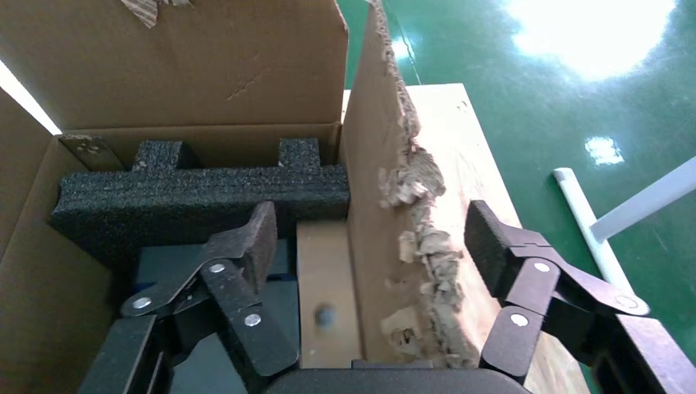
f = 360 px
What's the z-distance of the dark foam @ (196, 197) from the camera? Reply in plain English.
Close to 1.1 feet.
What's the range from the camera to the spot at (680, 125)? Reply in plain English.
Maybe 5.2 feet.
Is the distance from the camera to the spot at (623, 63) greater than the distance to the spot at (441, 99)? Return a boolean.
true
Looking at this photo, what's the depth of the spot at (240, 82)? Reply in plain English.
It's roughly 1.0 feet from the lens.
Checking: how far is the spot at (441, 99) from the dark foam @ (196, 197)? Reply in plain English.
Just about 4.0 feet.
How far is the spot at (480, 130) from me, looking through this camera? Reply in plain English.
Somewhere near 4.4 feet.
